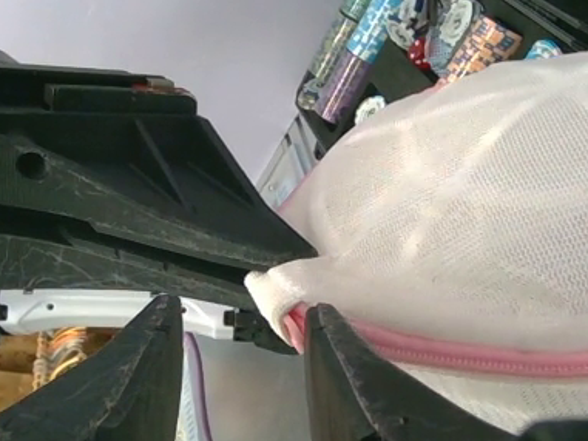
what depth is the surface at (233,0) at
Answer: 715 millimetres.
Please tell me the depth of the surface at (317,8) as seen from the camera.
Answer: 748 millimetres.
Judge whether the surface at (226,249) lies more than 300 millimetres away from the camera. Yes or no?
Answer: No.
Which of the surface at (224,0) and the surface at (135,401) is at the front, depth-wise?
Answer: The surface at (135,401).
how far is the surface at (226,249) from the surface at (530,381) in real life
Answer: 81 millimetres.
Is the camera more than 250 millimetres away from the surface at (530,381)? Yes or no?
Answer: No.
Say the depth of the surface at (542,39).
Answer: 449 millimetres.
